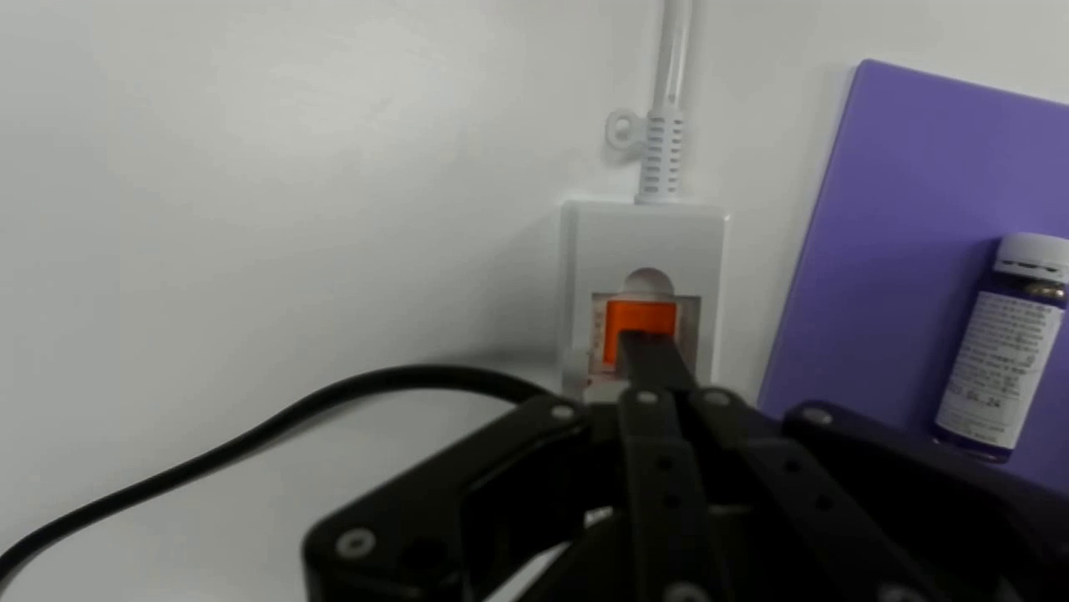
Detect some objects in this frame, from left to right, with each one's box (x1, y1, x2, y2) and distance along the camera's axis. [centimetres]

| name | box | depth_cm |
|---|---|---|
| purple mat | [760, 61, 1069, 492] | 21.6 |
| small medicine bottle | [933, 233, 1069, 462] | 20.5 |

